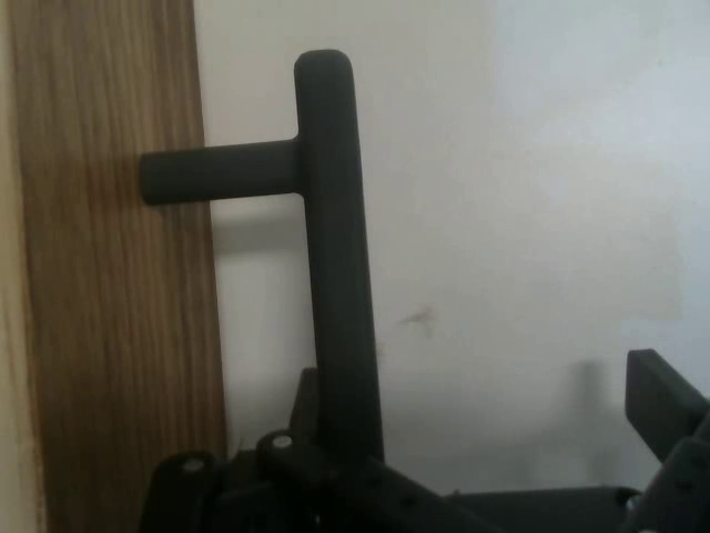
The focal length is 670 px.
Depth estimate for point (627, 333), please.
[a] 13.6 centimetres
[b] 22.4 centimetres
[b]
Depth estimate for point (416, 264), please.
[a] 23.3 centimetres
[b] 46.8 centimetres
[a]
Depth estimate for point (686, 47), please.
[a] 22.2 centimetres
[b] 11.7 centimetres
[a]
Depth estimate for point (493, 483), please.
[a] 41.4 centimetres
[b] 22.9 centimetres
[b]
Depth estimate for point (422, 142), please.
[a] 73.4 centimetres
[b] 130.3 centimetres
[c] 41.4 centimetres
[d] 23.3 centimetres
[d]
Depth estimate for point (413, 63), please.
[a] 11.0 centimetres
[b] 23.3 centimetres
[b]
